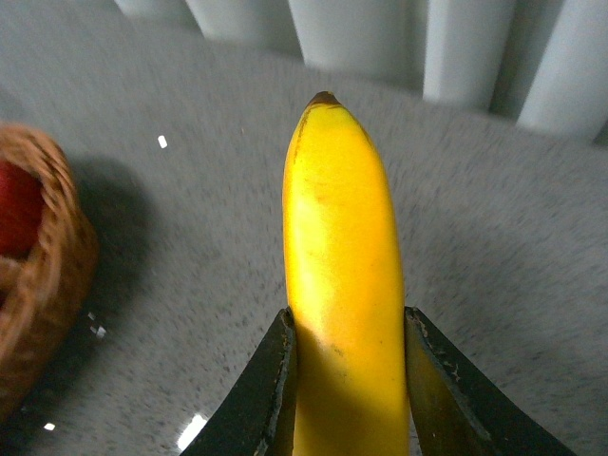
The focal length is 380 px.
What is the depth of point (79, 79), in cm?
45.8
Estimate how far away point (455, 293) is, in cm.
22.6
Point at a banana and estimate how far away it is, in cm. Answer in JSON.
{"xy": [340, 242], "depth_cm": 9.2}
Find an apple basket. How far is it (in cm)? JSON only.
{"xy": [45, 284], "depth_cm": 22.4}
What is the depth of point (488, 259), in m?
0.231
